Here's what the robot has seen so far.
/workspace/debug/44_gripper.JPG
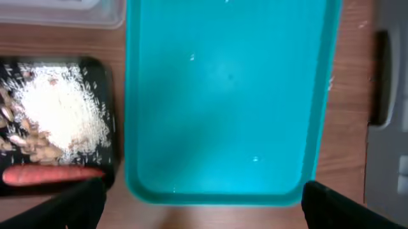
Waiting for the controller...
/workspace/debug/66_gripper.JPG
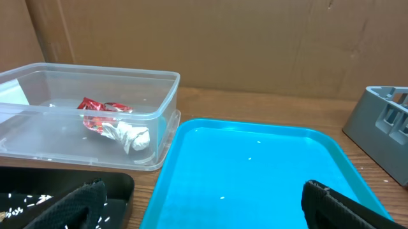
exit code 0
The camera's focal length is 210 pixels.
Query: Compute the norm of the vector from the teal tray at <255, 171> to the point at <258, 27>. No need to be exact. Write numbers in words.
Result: three hundred seventy-five millimetres
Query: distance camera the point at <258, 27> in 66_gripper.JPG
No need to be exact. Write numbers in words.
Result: five hundred twenty-six millimetres
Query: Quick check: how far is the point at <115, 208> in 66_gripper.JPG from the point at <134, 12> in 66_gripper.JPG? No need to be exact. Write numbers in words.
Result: four hundred seventy-six millimetres
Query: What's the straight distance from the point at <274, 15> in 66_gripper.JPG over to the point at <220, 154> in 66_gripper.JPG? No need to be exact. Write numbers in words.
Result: three hundred seventy-six millimetres
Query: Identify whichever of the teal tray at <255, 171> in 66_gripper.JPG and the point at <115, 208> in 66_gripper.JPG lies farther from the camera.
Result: the teal tray at <255, 171> in 66_gripper.JPG
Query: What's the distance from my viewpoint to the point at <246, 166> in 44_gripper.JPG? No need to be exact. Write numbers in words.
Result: three hundred thirty-nine millimetres
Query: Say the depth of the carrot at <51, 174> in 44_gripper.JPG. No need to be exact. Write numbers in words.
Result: two hundred ninety-four millimetres
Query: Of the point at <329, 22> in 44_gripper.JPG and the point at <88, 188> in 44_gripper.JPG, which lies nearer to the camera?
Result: the point at <88, 188> in 44_gripper.JPG
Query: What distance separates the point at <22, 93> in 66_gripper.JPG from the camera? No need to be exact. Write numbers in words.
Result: three hundred eighty-nine millimetres
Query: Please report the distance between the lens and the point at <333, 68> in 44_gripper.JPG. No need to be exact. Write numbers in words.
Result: three hundred thirty-one millimetres
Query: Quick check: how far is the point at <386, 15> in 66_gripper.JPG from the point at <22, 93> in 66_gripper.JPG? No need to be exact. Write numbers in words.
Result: eight hundred eleven millimetres
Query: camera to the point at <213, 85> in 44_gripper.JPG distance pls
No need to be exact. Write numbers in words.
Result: three hundred fifteen millimetres
